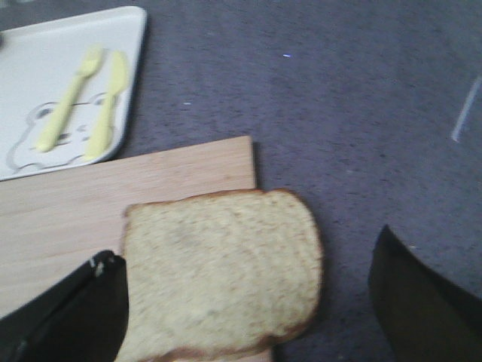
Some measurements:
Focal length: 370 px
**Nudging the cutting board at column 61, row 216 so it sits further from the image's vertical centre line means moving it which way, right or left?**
left

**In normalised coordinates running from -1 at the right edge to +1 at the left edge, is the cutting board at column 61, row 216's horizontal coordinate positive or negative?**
positive

